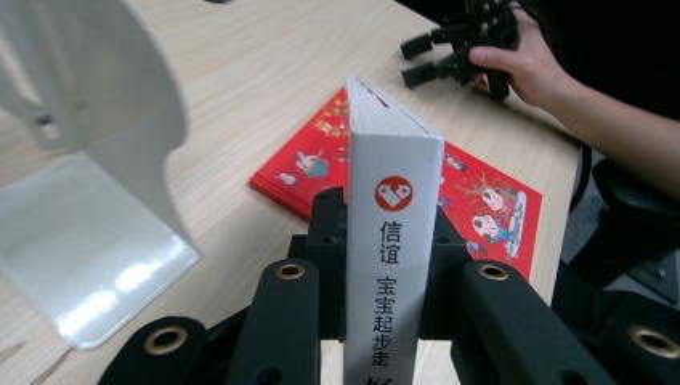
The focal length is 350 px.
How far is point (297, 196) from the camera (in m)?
0.288
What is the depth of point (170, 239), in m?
0.250
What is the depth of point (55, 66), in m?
0.199
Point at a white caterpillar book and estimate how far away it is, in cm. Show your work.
Position in the image: (395, 145)
Opposite edges: (348, 230), (432, 231)
Size in the image = sqrt((432 - 348)^2 + (231 - 230)^2) = 84 px
Physical size ≈ 1.7 cm
Distance from the camera = focal length * physical size / size in the image = 350 * 1.7 / 84 = 7.1 cm
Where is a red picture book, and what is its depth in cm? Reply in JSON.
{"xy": [489, 204], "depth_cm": 33.9}
